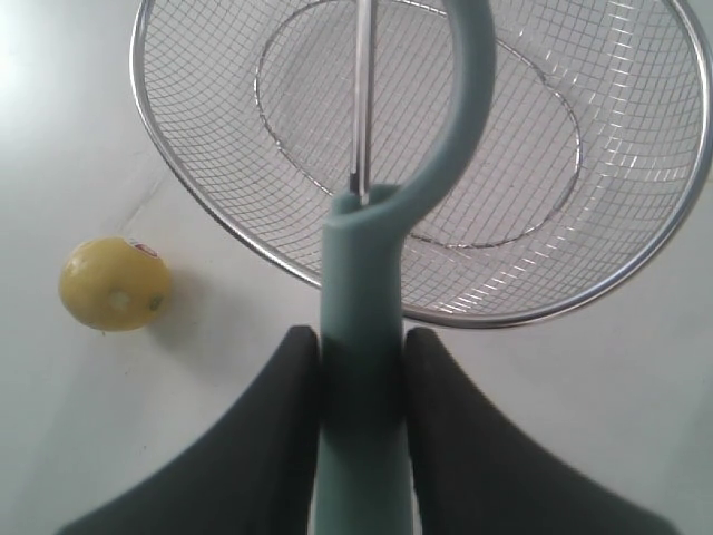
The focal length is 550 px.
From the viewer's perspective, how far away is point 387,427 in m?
0.111

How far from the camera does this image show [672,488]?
25.1 cm

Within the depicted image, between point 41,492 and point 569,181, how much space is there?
372 millimetres

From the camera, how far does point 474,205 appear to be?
299 mm

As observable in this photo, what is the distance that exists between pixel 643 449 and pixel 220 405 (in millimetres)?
225

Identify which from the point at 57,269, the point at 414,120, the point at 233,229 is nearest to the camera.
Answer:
the point at 233,229

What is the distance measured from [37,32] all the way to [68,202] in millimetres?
151

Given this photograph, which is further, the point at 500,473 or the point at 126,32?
the point at 126,32

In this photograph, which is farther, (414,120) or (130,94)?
(130,94)

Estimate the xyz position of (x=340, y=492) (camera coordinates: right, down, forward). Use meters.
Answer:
(-0.003, 0.050, 0.111)

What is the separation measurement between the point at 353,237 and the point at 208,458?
0.051m

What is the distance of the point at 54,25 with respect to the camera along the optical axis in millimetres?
430

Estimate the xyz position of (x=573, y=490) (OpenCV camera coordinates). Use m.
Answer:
(0.025, 0.029, 0.065)

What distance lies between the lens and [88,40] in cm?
41.4

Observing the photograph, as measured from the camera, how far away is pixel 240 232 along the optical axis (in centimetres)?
26.9

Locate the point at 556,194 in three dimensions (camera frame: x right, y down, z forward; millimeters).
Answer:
(105, -26, 288)

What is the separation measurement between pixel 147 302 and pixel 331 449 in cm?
24.2

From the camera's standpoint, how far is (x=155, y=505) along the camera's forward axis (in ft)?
0.208

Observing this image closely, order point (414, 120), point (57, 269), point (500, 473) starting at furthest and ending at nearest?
point (57, 269)
point (414, 120)
point (500, 473)

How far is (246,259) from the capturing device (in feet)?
1.113

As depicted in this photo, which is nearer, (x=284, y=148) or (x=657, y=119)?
(x=657, y=119)

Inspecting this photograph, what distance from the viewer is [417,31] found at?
330mm

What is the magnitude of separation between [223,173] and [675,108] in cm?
24.8
